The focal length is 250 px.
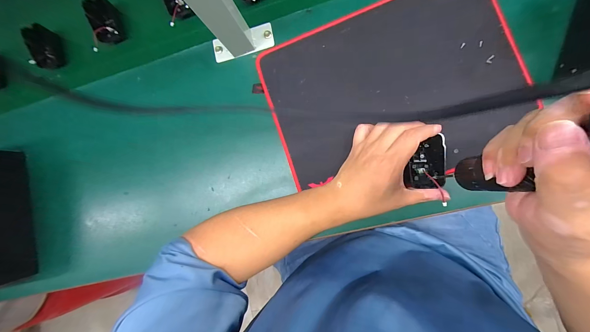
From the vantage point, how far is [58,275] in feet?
1.411

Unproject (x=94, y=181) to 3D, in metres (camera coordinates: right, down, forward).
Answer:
(-0.360, 0.028, 0.453)

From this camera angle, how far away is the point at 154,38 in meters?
0.487

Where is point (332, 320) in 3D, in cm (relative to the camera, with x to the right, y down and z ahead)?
(4.0, 16.8, 27.2)

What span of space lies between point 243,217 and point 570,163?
0.999 feet

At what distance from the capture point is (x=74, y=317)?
103.1 centimetres

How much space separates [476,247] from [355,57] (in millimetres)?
391

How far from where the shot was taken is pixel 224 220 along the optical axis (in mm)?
335

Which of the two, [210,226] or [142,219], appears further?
[142,219]

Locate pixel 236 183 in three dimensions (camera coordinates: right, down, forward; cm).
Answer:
(-9.4, 2.8, 40.3)

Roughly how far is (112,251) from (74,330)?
105.9 cm

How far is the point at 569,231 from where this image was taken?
5.70 inches

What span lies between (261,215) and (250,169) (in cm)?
9.6

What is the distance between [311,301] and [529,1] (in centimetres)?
47.8

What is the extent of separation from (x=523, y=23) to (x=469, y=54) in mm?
72

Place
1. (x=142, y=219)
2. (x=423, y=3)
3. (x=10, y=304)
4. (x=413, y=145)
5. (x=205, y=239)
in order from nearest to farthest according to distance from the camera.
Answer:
(x=413, y=145), (x=205, y=239), (x=423, y=3), (x=142, y=219), (x=10, y=304)

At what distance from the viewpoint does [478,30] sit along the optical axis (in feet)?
1.134

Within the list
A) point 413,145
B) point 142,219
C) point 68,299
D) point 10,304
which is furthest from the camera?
point 68,299

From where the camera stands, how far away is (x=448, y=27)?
13.97 inches

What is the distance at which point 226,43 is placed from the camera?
0.362 meters

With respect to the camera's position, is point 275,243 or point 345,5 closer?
point 275,243

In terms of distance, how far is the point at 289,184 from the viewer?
0.394 meters

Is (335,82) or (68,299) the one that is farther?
(68,299)
